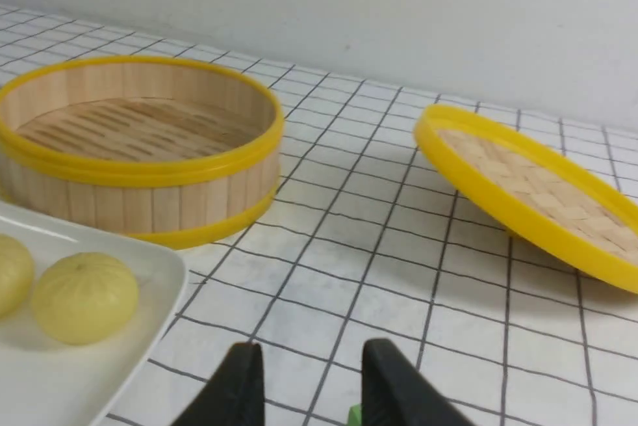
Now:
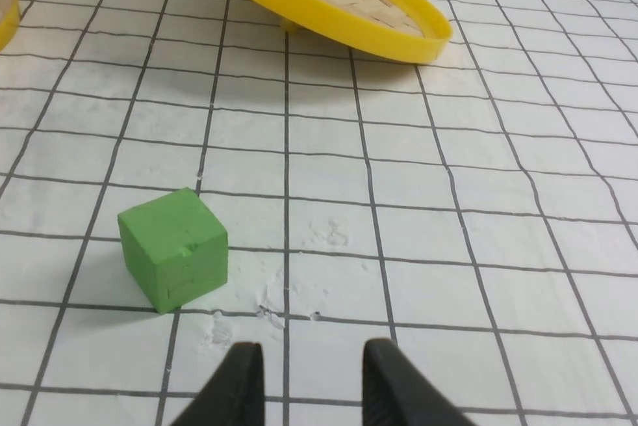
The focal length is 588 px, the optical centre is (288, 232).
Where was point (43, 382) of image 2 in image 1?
out of view
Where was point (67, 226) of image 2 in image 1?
[293, 397]
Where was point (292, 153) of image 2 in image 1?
[510, 367]
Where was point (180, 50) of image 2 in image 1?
[407, 241]
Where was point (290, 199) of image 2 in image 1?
[507, 418]
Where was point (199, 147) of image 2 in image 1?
[418, 341]
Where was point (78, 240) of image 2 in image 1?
[302, 415]
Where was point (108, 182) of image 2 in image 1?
[333, 360]
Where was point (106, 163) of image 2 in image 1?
[333, 341]
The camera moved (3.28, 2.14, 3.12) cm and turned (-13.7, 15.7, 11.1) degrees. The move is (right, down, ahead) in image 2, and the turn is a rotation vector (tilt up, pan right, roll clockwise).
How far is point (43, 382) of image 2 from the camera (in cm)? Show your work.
Same point in image 1: out of view, so can't triangulate
Depth: about 22.7 cm
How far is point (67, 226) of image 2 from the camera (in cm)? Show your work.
Same point in image 1: (293, 397)
Lens distortion: small
With the camera's turn undone = (293, 397) rotated by (13.7, -15.7, -11.1) degrees = (150, 267)
Disparity in x = 150 - 67 = 83 px
Pixels from centre = 150 - 288 = -138 px
Depth = (focal length * move right - pixels from centre * move ahead) / disparity = (588 * 3.28 - (-138) * 3.12) / 83 = (1928.64 - (-430.56)) / 83 = 2359.2 / 83 = 28.4 cm
